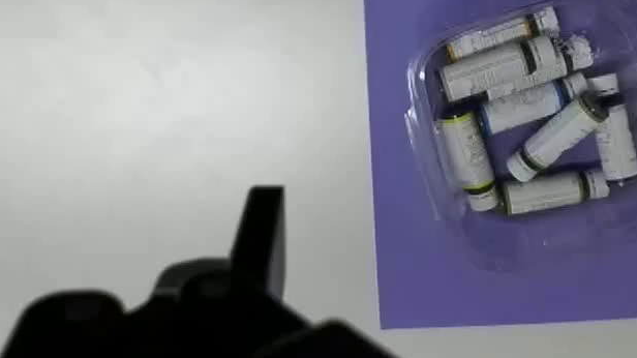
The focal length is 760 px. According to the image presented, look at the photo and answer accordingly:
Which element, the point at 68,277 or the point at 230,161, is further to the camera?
the point at 68,277

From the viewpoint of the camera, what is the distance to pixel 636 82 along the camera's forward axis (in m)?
0.526

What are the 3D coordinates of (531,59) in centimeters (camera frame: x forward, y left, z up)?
(49.7, -14.2, 8.0)

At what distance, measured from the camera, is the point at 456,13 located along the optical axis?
1.709 feet

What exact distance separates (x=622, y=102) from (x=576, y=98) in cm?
4.2

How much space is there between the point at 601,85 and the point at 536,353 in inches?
9.11

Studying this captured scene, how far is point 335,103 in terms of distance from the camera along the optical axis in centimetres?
54.9

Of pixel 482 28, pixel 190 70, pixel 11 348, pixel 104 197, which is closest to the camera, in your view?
pixel 11 348

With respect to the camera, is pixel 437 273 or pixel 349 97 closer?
pixel 349 97

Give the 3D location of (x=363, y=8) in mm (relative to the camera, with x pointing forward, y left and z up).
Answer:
(522, -32, 119)

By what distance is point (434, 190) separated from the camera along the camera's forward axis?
57.0 centimetres

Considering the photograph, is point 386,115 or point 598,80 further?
point 386,115

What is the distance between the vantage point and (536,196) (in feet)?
1.773

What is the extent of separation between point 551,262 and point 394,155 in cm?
15.2

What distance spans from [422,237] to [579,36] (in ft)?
0.622

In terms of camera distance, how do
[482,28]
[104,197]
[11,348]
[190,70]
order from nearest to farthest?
[11,348] → [482,28] → [190,70] → [104,197]

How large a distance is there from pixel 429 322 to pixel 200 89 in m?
0.258

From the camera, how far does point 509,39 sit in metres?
0.504

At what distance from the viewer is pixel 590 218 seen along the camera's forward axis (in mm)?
572

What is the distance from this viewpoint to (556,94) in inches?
20.23

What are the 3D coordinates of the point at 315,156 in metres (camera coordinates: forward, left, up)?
(0.564, 0.002, 0.017)

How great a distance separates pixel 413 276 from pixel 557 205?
0.126 meters

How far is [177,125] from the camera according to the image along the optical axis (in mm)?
560
